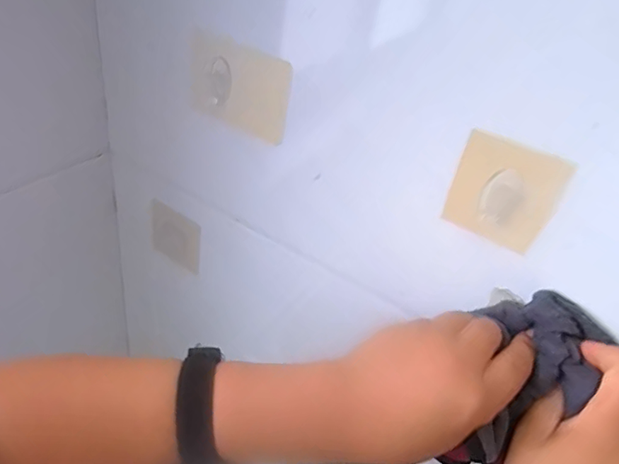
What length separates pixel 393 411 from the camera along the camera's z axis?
0.880ft

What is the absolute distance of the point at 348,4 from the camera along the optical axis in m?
1.113

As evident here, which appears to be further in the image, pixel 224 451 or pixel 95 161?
pixel 95 161

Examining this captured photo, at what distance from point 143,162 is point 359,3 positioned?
778 millimetres

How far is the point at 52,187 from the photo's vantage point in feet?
1.522

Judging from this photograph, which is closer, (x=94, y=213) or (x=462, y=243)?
(x=94, y=213)

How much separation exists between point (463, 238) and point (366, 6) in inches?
23.45

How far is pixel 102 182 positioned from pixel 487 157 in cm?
39.1

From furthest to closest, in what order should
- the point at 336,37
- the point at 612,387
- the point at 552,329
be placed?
the point at 336,37, the point at 552,329, the point at 612,387

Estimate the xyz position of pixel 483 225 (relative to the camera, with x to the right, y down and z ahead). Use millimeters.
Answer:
(105, -4, 308)

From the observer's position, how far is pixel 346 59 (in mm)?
1211

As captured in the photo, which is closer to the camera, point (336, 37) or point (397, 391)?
point (397, 391)

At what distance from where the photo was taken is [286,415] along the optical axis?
27.4cm

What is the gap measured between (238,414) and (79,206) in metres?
0.335

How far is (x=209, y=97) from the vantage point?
385mm

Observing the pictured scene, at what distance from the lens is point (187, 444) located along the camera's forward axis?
0.288 metres

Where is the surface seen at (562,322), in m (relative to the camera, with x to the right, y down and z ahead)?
(0.148, 0.053, 0.301)

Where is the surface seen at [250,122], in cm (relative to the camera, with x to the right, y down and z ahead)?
(-4.6, -8.5, 38.3)

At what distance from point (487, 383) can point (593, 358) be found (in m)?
0.070

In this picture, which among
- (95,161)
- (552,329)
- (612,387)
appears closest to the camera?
(612,387)

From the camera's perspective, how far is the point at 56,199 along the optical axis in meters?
0.476

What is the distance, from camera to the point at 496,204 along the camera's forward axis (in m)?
0.300

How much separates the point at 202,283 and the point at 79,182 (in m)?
0.273
